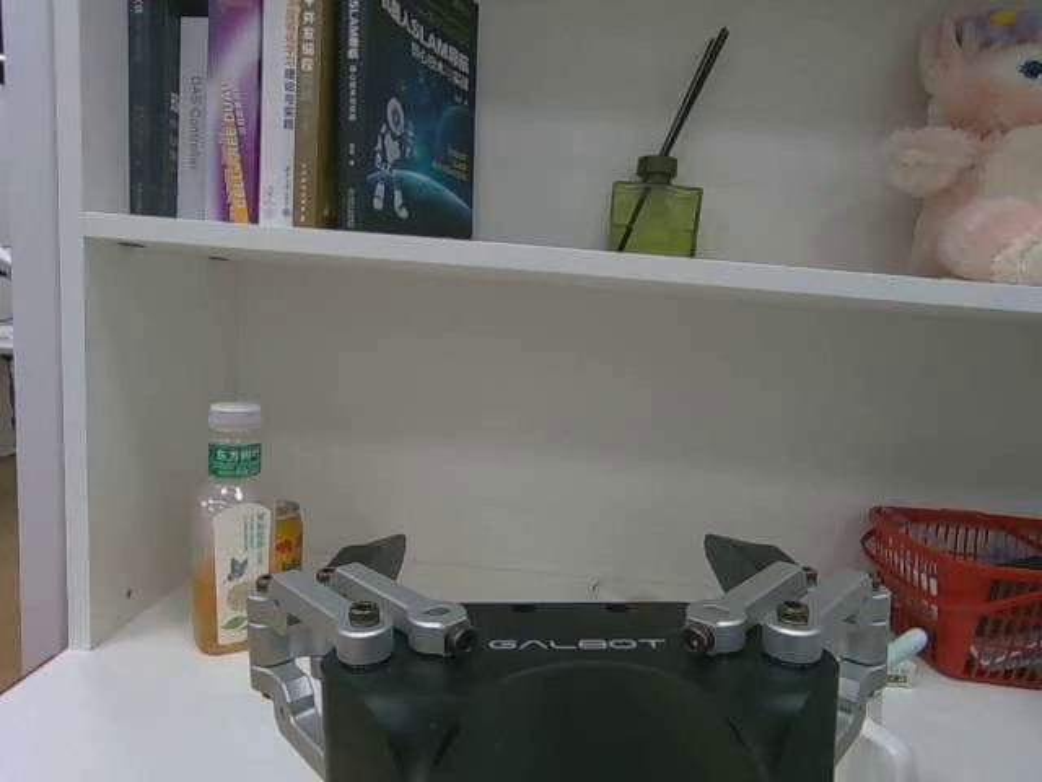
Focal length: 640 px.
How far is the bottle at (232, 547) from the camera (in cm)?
52.6
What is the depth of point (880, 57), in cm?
64.8
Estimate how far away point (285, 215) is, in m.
0.507
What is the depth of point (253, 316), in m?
0.706
